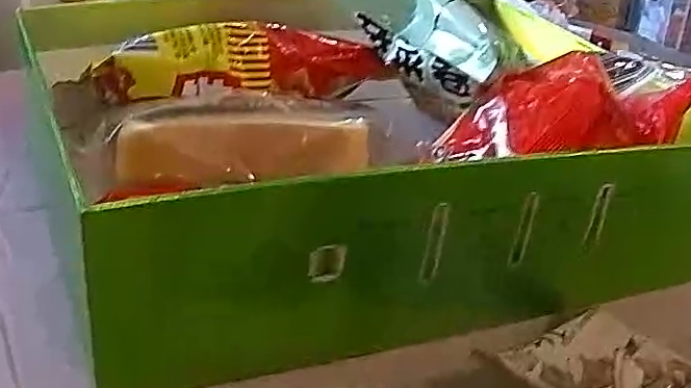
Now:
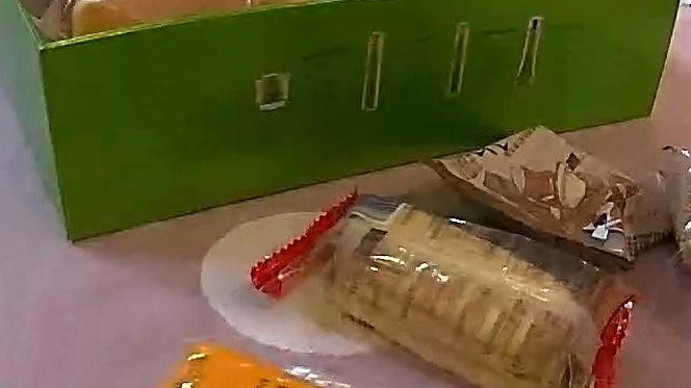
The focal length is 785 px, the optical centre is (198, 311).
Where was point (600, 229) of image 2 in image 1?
out of view
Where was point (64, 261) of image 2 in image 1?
out of view
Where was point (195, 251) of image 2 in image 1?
out of view
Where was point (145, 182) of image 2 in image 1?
[183, 350]
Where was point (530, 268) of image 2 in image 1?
out of view
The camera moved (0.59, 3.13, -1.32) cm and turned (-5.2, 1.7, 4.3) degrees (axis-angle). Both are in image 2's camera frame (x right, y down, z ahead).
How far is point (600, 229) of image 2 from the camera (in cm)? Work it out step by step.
Match in image 1: out of view, so can't triangulate
Depth by eye ~ 21.7 cm
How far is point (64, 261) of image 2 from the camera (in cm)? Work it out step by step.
Match in image 1: out of view, so can't triangulate
Depth by eye ~ 24.2 cm
